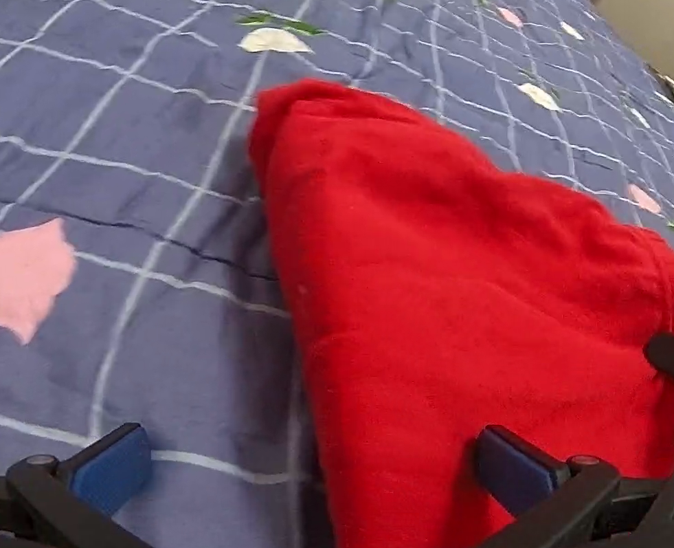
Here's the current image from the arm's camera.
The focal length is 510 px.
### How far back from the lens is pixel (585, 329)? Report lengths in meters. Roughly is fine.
0.20 m.

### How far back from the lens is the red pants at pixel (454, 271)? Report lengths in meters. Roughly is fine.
0.18 m.

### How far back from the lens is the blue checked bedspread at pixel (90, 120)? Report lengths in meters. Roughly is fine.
0.22 m.

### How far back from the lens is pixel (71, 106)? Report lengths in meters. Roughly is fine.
0.22 m.

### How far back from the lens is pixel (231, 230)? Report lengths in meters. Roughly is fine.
0.22 m.

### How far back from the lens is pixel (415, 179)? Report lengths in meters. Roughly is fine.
0.19 m.

